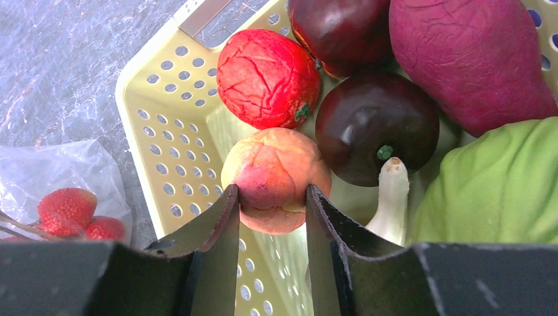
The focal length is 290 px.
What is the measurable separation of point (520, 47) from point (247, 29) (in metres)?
0.14

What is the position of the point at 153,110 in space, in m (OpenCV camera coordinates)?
(-0.088, -0.034, 0.200)

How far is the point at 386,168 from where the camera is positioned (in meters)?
0.14

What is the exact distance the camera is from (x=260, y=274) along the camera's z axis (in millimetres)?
202

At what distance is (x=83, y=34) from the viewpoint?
372mm

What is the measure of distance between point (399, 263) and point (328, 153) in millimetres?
111

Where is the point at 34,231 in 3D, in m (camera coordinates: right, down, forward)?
(-0.178, 0.053, 0.206)

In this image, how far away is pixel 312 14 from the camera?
14.3cm

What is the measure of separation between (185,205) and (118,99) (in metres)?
0.08

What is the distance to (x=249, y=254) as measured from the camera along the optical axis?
0.20 metres

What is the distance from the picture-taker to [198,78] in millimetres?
215

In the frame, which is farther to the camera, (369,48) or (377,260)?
(369,48)

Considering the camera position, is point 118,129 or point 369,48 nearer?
point 369,48

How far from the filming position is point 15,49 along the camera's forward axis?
1.496 feet

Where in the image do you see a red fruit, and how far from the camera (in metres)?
[267,76], 0.165 metres

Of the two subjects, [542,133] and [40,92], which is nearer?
[542,133]

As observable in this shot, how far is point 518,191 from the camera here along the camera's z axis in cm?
9.3

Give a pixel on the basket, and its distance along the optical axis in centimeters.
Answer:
(152, 112), 19.9 centimeters

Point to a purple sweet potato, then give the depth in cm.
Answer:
[468,59], 10.8 cm

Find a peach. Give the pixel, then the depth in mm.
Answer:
[276,171], 140 mm

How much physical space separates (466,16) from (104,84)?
0.36 metres
